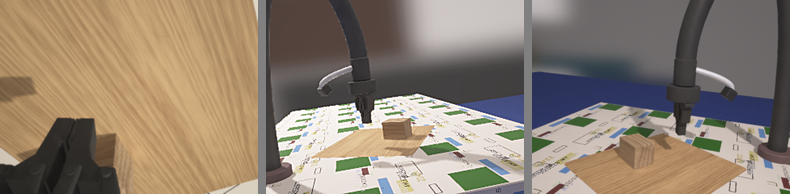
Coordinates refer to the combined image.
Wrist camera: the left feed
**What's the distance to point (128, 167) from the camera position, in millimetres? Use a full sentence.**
Looking through the camera, point (128, 167) is about 216 mm away.

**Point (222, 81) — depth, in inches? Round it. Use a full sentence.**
Measured from the camera, point (222, 81) is 7 in away.

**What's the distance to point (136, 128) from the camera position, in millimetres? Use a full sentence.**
Point (136, 128) is at a depth of 210 mm.

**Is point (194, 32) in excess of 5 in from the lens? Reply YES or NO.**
YES.

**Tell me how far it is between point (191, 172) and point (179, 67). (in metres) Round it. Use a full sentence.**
The vector from point (191, 172) to point (179, 67) has a length of 0.14 m.

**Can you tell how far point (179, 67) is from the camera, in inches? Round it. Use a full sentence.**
In this image, the depth of point (179, 67) is roughly 7 in.

